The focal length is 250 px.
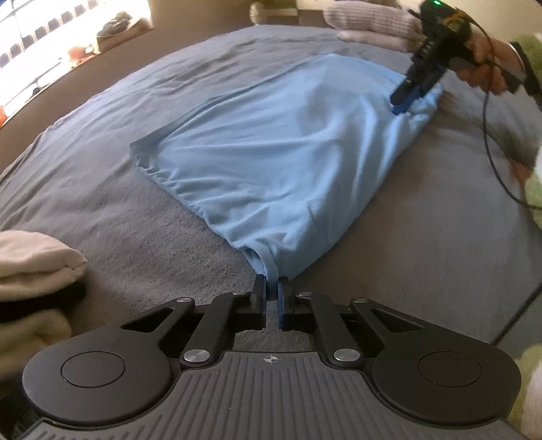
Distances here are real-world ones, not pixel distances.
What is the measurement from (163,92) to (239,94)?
0.720 ft

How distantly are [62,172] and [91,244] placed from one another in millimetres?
257

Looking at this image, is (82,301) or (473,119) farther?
(473,119)

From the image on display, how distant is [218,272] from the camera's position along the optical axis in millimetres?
192

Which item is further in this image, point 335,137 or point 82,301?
point 335,137

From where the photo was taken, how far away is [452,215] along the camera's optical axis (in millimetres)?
200

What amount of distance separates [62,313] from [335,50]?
731 mm

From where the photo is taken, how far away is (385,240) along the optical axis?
0.637ft

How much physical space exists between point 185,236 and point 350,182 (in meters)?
0.155

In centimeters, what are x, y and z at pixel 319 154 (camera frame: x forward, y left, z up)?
(24.2, -4.8, 6.9)

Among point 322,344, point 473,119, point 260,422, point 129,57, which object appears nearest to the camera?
point 260,422

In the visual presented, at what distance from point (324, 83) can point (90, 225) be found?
16.17 inches

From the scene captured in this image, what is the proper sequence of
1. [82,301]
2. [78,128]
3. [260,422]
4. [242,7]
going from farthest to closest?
1. [242,7]
2. [78,128]
3. [82,301]
4. [260,422]

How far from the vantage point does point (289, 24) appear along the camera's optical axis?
1.353 meters

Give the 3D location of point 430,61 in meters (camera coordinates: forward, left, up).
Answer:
(0.217, -0.193, 0.198)

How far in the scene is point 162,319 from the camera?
0.080m

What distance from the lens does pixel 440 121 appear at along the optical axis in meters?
0.296

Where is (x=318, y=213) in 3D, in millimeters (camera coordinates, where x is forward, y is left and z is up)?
(192, -36, 8)

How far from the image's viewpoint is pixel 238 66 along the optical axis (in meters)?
0.503

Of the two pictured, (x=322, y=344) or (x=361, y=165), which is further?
(x=361, y=165)

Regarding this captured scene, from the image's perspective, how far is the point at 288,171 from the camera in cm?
24.2

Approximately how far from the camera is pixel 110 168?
0.310 meters

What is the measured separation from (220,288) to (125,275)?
95 millimetres
